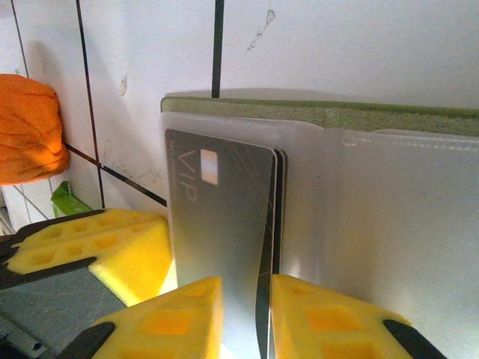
Which ways, and how much each, should the gripper shift so its fingertips land on the black VIP card seen at (221, 200)? -> Left by 0.008 m, up by 0.023 m and forward by 0.018 m
